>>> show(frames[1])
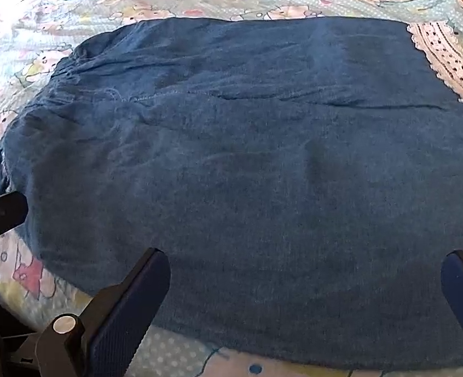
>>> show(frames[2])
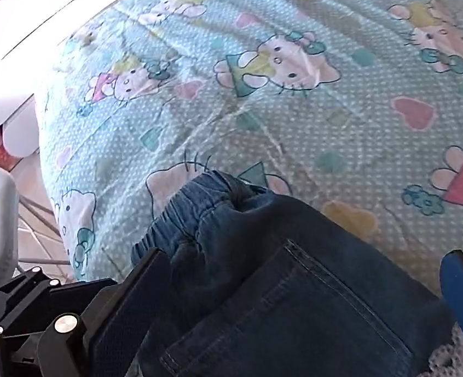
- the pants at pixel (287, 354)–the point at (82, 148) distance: 11.7 inches
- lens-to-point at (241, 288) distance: 6.9 inches
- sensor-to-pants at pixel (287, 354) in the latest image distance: 6.3 inches
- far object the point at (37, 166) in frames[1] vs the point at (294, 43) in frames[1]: the point at (294, 43) in frames[1]
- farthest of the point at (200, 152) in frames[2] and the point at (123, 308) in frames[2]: the point at (200, 152) in frames[2]
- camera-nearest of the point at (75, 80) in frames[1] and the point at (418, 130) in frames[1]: the point at (418, 130) in frames[1]
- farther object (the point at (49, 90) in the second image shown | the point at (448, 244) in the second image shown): the point at (49, 90) in the second image shown
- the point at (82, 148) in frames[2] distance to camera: 13.6 inches
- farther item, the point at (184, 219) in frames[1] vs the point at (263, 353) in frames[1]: the point at (184, 219) in frames[1]
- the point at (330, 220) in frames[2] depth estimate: 8.5 inches
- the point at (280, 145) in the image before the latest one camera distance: 8.9 inches
